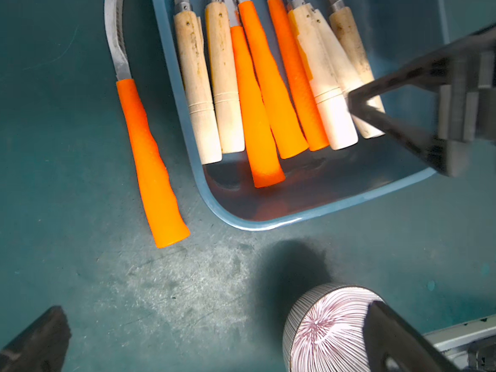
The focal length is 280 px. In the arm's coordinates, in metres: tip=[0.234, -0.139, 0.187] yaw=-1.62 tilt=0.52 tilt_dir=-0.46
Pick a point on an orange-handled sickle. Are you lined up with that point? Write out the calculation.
Orange-handled sickle: pixel (168, 228)
Where the gripper would land: (166, 231)
Error right in the image ≈ 0.002 m
Error up in the image ≈ 0.002 m
Image right, in the arm's axes = (cos(yaw), sin(yaw)) = (cos(-1.62), sin(-1.62)) = (-0.049, -0.999)
Image up, in the arm's axes = (-sin(yaw), cos(yaw)) = (0.999, -0.049)
Move = error right × image right + error up × image up = 0.002 × (-0.049, -0.999) + 0.002 × (0.999, -0.049) = (0.002, -0.002) m
Goal = tip + move = (0.234, -0.139) + (0.002, -0.002) = (0.236, -0.141) m
Length of the move = √(0.002² + (-0.002)²) = 0.003 m
Lined up (within 0.02 m)? 0.003 < 0.02, so yes
